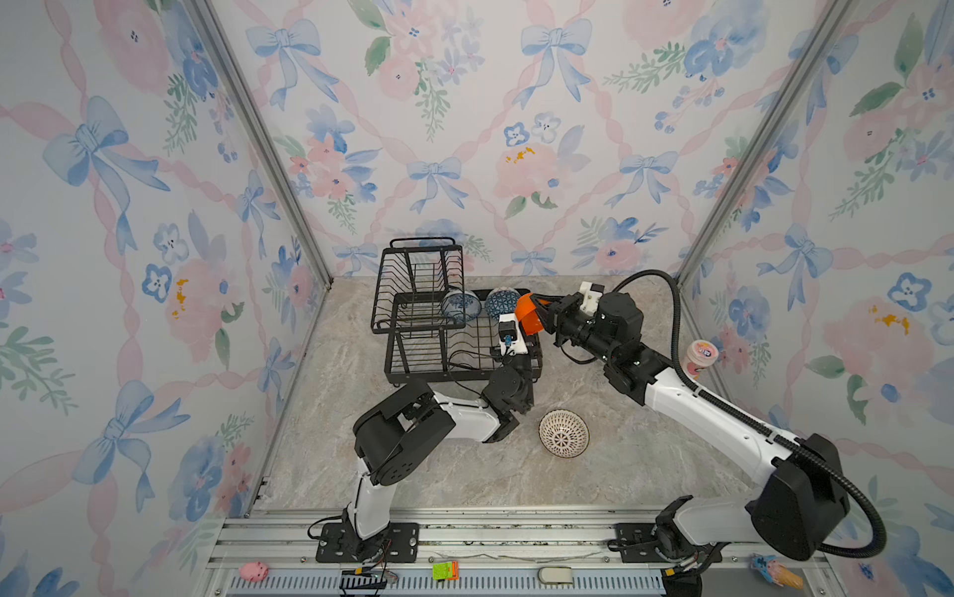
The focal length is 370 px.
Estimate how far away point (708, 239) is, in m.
1.085
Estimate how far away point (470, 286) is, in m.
1.212
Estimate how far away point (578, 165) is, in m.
0.964
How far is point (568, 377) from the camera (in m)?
0.999
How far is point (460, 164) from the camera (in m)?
0.964
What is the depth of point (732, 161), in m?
0.944
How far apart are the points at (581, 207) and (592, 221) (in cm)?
6.6
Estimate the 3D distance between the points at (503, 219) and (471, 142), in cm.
24.1
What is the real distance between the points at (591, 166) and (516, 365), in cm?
58.2
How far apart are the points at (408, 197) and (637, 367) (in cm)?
76.1
